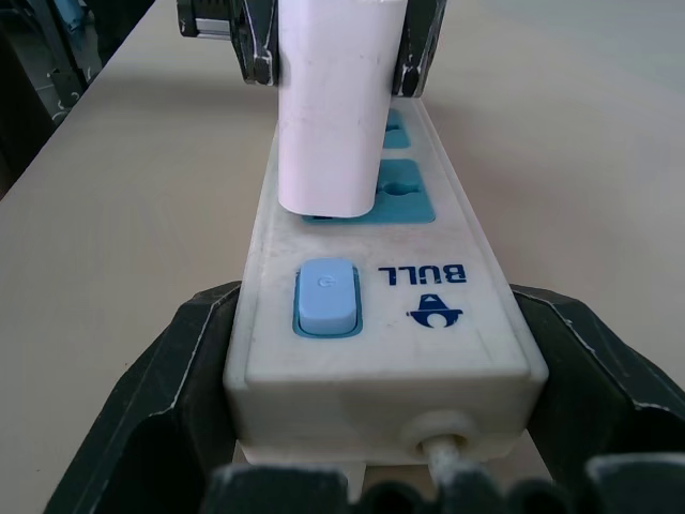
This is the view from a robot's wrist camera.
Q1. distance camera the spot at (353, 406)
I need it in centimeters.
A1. Estimated at 7.2 centimeters.

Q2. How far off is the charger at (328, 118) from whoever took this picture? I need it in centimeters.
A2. Close to 8.2 centimeters.

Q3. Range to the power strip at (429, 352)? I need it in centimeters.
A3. 7.2 centimeters or so.

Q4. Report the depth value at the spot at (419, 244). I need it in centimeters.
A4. Close to 9.2 centimeters.

